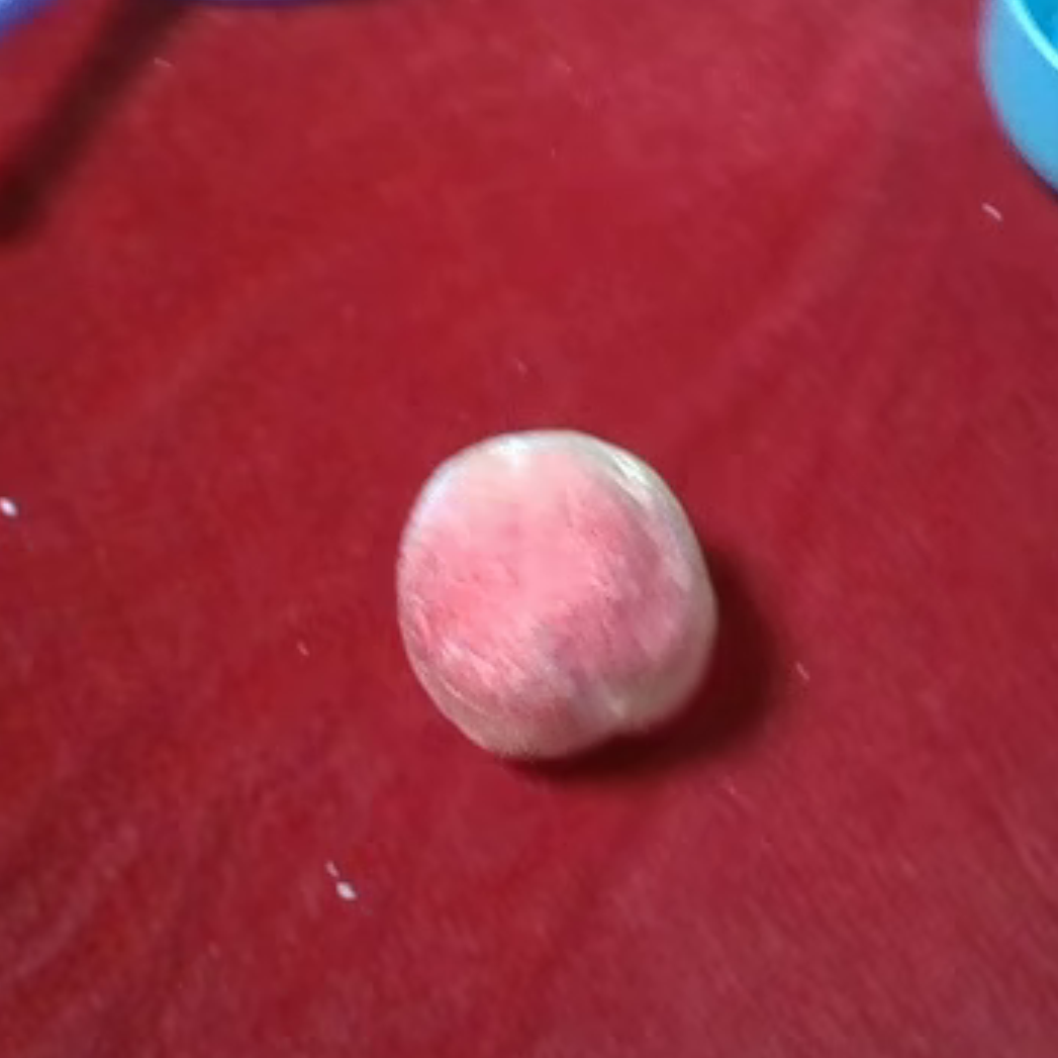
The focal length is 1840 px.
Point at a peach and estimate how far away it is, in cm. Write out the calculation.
Location: (553, 592)
Edges: (502, 437), (600, 744)
Apparent size = sqrt((600 - 502)^2 + (744 - 437)^2) = 322 px
Real size: about 6.9 cm
Depth = focal length * real size / apparent size = 1840 * 6.9 / 322 = 39.4 cm
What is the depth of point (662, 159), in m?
0.50
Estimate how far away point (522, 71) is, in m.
0.52
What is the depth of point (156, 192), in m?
0.50
